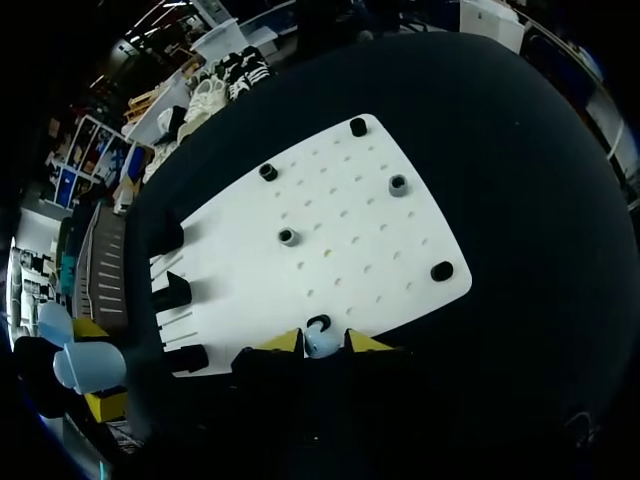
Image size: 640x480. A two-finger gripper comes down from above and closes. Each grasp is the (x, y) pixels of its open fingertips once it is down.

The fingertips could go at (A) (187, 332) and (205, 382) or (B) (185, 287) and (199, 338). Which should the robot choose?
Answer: A

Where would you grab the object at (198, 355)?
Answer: [[186, 335], [199, 379]]

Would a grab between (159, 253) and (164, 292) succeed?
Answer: No

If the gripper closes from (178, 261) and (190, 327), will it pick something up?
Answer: Yes

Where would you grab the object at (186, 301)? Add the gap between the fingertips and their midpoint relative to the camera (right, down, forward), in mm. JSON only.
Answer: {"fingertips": [[164, 318], [194, 257]], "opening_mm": 85, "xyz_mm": [-144, 39, 166]}

